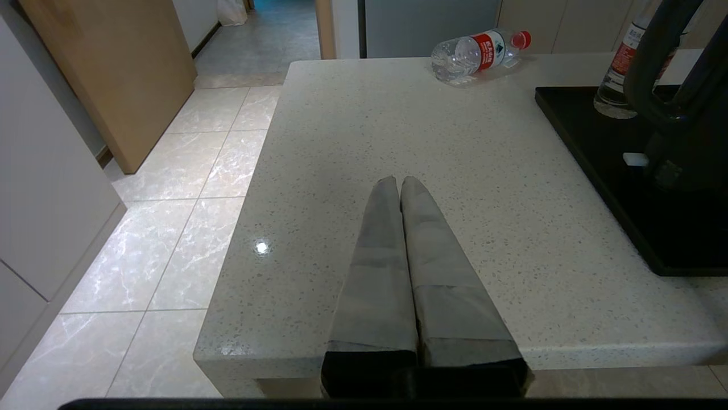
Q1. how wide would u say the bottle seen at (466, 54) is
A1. Approx. 6.1 centimetres.

